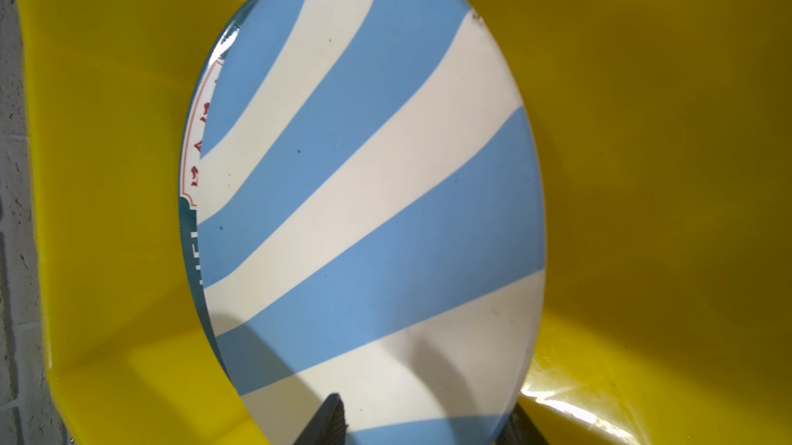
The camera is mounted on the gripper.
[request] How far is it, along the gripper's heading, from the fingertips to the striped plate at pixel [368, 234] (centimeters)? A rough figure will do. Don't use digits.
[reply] four centimetres
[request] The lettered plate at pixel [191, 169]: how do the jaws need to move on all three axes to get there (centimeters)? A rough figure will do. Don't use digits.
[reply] thirteen centimetres to the left, four centimetres up, twelve centimetres forward
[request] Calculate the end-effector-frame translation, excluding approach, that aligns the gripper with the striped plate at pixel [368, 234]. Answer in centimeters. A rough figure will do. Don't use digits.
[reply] two centimetres to the left, four centimetres up
